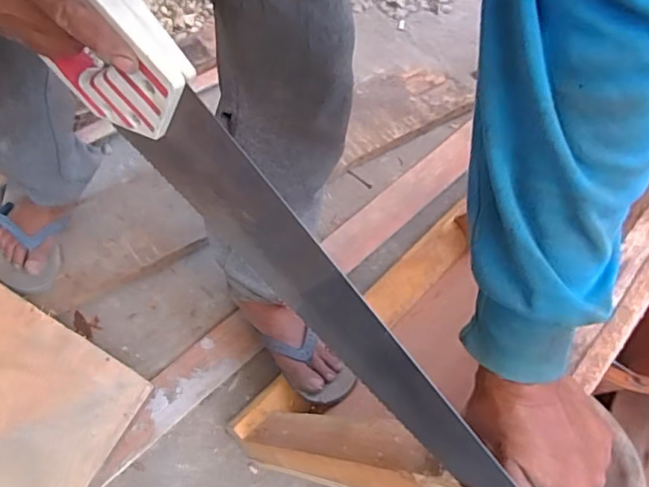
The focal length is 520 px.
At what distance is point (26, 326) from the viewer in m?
0.636

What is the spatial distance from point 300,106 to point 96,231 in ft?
1.543

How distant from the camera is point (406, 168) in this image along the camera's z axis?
3.628 feet

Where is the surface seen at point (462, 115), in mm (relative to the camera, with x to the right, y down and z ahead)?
(278, -271, 1222)

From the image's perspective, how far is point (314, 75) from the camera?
45.5 centimetres

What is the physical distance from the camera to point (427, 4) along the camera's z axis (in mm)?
1493

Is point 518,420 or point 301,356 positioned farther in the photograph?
point 301,356

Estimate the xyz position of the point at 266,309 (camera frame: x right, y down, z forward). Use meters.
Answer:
(-0.088, 0.096, 0.750)

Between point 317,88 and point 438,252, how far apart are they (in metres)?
0.511

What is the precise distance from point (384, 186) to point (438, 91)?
12.60 inches

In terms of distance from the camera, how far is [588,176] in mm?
298

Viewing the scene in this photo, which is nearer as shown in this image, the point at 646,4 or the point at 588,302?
the point at 646,4

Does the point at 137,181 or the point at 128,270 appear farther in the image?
the point at 137,181

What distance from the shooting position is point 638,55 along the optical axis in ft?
0.894

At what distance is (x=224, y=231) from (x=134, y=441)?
45.1 centimetres

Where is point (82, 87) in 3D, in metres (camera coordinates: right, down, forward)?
(-0.173, -0.112, 0.353)

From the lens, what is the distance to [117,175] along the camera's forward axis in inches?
37.06

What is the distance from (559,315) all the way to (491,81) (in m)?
0.138

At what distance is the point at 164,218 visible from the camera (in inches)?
33.36

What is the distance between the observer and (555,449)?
14.03 inches

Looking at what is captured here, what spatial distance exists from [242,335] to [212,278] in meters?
0.112

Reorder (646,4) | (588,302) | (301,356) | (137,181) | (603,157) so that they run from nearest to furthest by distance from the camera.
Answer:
(646,4) → (603,157) → (588,302) → (301,356) → (137,181)

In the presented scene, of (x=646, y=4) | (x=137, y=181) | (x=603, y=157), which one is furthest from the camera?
(x=137, y=181)
